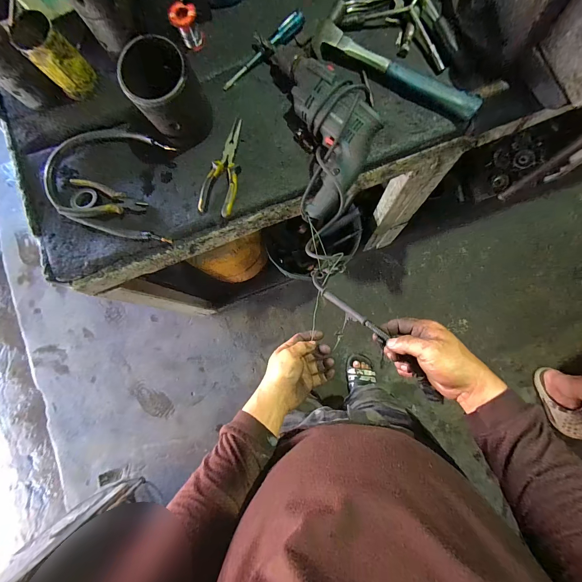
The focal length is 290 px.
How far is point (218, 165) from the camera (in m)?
0.547
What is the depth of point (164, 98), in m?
0.449
